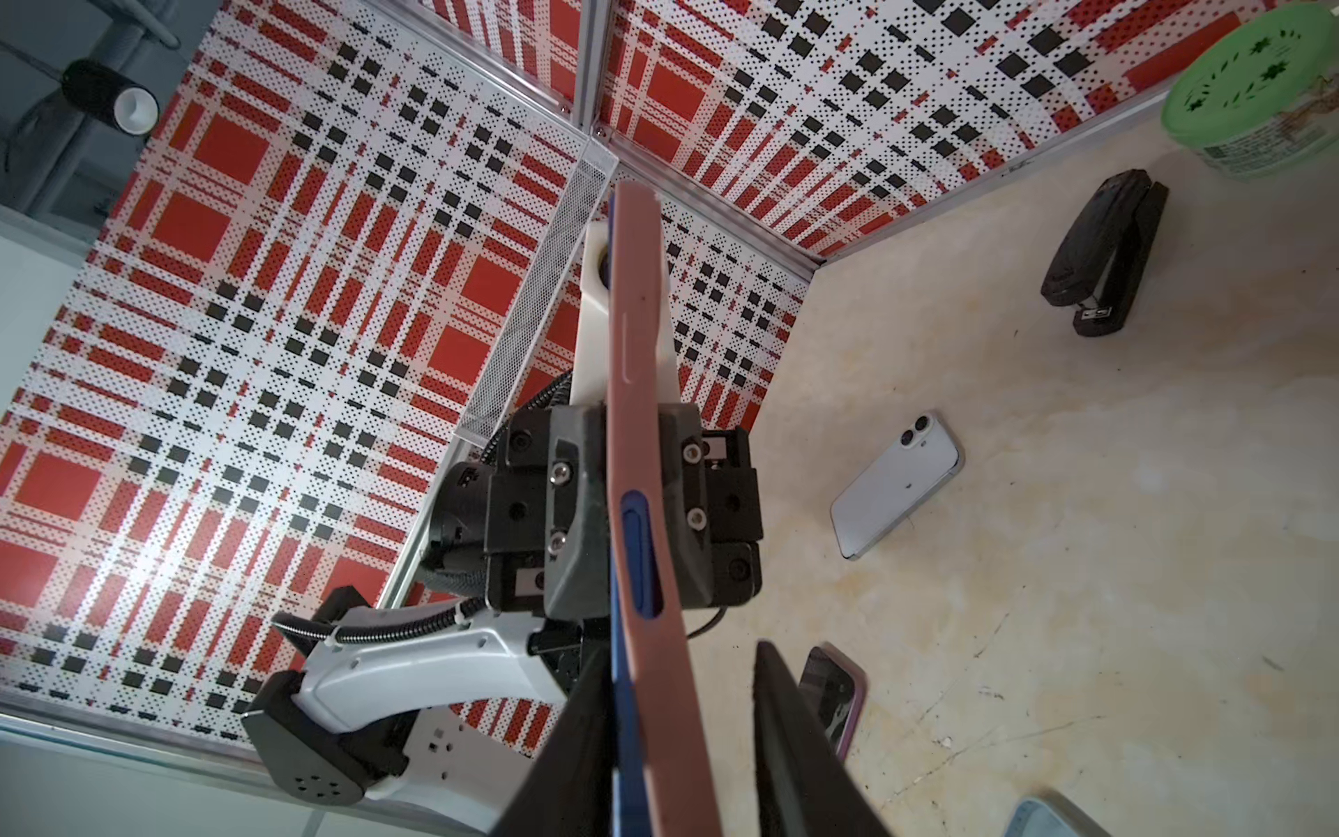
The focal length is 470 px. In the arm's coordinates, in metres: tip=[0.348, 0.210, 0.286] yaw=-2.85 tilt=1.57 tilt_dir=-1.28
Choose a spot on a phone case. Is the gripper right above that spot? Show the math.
Phone case: pixel (637, 363)
Where the gripper would land: below the image
Error right in the image ≈ 0.040 m
Error up in the image ≈ 0.032 m
Image right, in the arm's axes = (cos(yaw), sin(yaw)) = (cos(-2.85), sin(-2.85)) = (-0.958, -0.287)
Image up, in the arm's axes = (-sin(yaw), cos(yaw)) = (0.287, -0.958)
Move = error right × image right + error up × image up = 0.040 × (-0.958, -0.287) + 0.032 × (0.287, -0.958) = (-0.029, -0.042) m
Target = tip + move = (0.348, 0.210) + (-0.029, -0.042) = (0.319, 0.168) m
Distance to move = √((-0.029)² + (-0.042)²) = 0.051 m
Lined up (within 0.02 m)? 0.051 ≥ 0.02, so no
